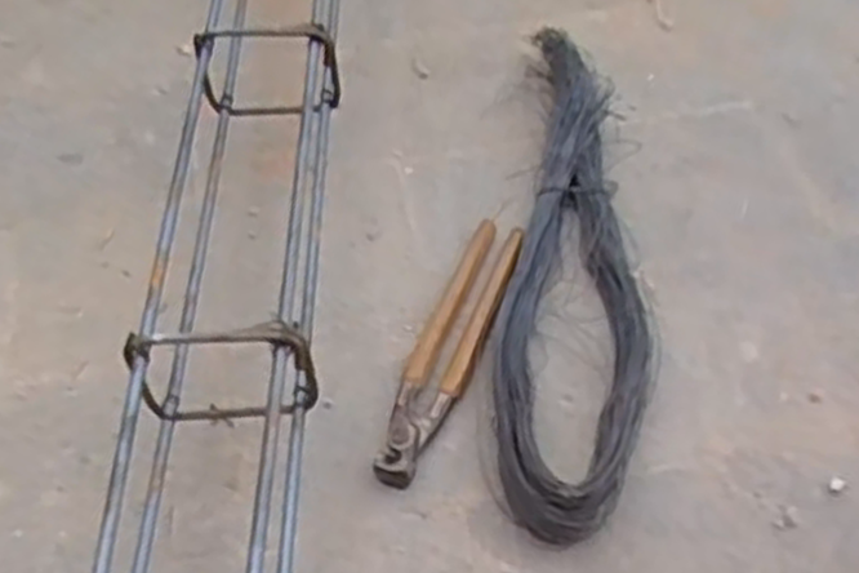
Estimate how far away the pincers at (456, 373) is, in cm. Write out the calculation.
Edge pixels: (513, 229), (384, 484)
True size ≈ 19.4 cm
Apparent size = sqrt((513 - 384)^2 + (484 - 229)^2) = 286 px
Focal length ≈ 1020 px
Distance = focal length * true size / apparent size = 1020 * 19.4 / 286 = 69.2 cm
